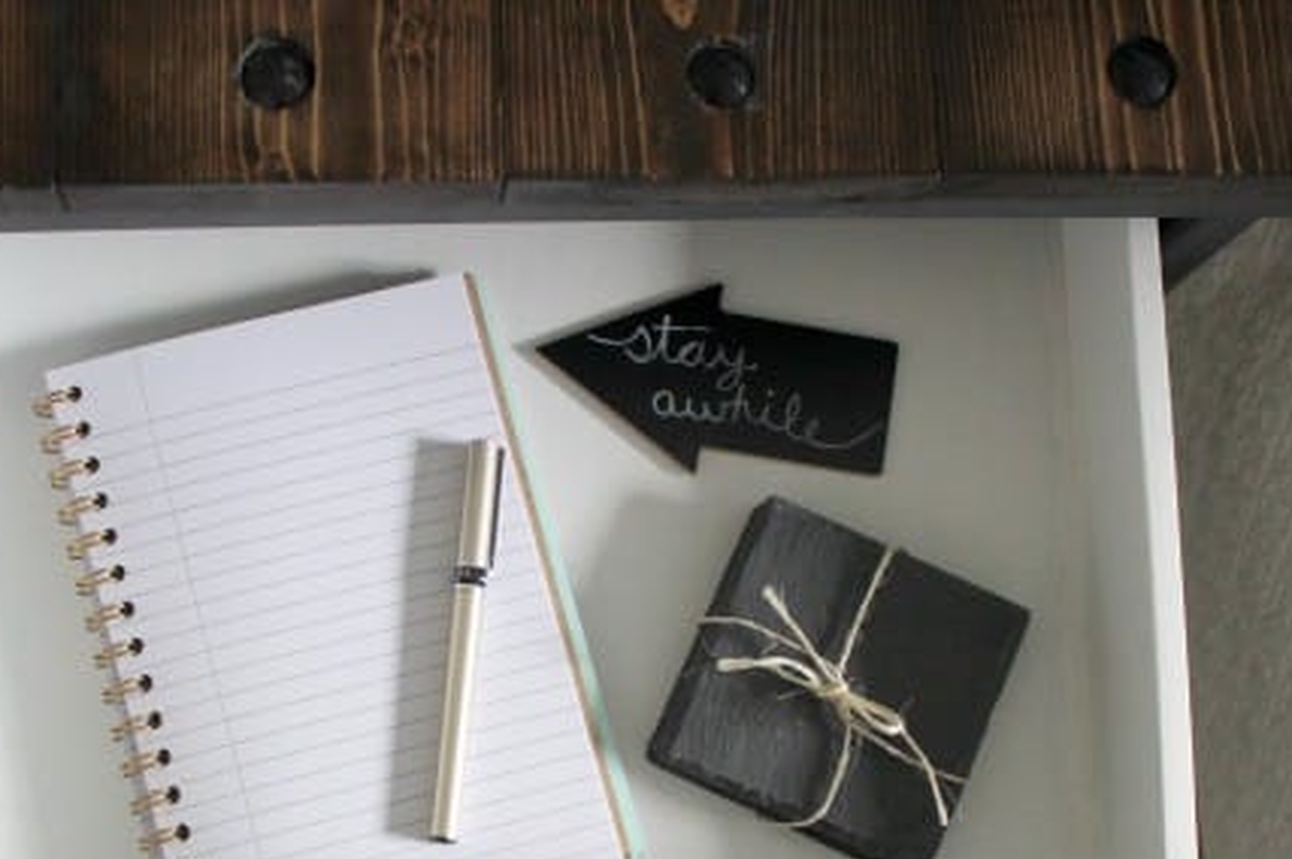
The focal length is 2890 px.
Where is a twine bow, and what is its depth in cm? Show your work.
Location: (836, 694)
Opposite edges: (764, 588), (942, 824)
Apparent span = sqrt((942 - 764)^2 + (824 - 588)^2) = 296 px
Real span: about 10.1 cm
Distance = focal length * real span / apparent span = 2890 * 10.1 / 296 = 98.6 cm
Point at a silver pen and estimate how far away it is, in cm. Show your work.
Location: (467, 627)
Opposite edges: (443, 842), (488, 440)
Apparent span = sqrt((488 - 443)^2 + (842 - 440)^2) = 405 px
Real span: about 13.7 cm
Distance = focal length * real span / apparent span = 2890 * 13.7 / 405 = 97.8 cm
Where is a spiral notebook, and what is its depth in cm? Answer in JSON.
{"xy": [322, 627], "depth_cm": 98.9}
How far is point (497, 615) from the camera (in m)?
0.992
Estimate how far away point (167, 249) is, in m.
1.021
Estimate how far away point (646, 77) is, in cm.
91.5
